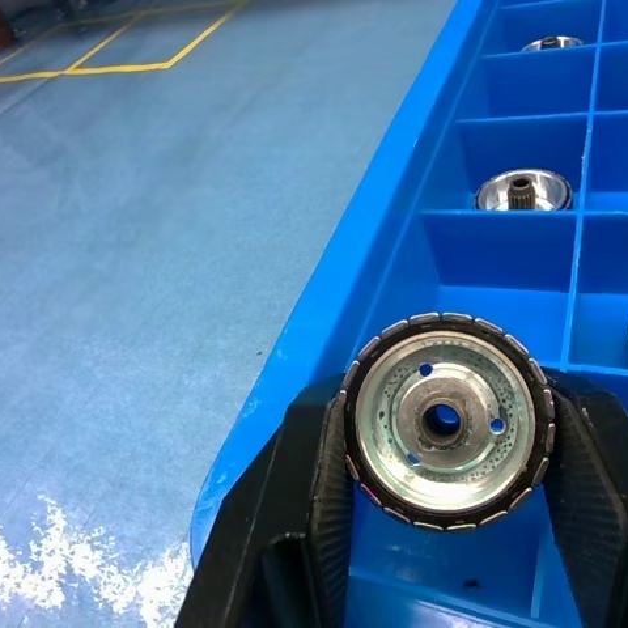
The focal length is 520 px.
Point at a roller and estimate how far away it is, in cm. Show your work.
Position in the image: (449, 419)
Endpoints: (447, 314), (447, 530)
Size in pixels = 530 - 314 = 216 px
Real size: about 3.7 cm
Distance from the camera = focal length * real size / size in pixels = 520 * 3.7 / 216 = 8.9 cm
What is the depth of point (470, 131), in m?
0.219
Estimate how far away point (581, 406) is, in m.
0.080
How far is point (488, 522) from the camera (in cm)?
8.4
